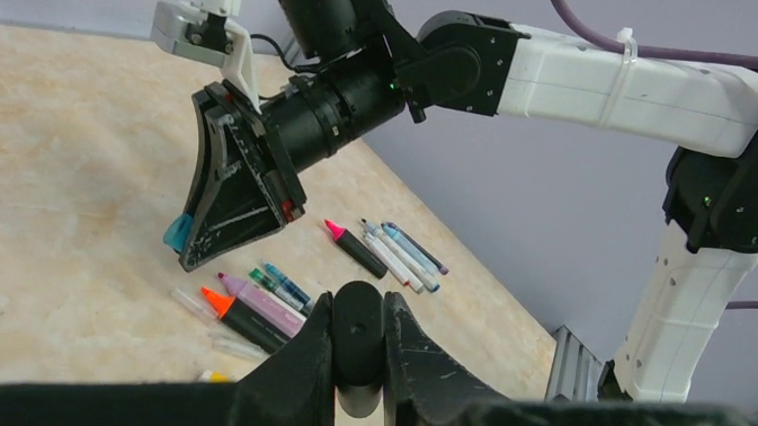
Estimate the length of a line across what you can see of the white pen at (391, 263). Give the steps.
Real size ≈ 10.4 cm
Endpoints: (363, 235), (420, 291)
Size in the image = √((420 − 363)² + (291 − 235)²) = 80 px
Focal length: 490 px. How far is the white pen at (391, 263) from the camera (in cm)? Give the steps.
Depth = focal length × real size / size in the image = 490 × 10.4 / 80 = 63.7 cm
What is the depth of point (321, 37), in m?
0.333
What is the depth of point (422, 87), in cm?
33.0
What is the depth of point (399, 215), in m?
0.759
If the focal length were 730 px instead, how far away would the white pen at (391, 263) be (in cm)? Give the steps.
Depth = focal length × real size / size in the image = 730 × 10.4 / 80 = 94.9 cm
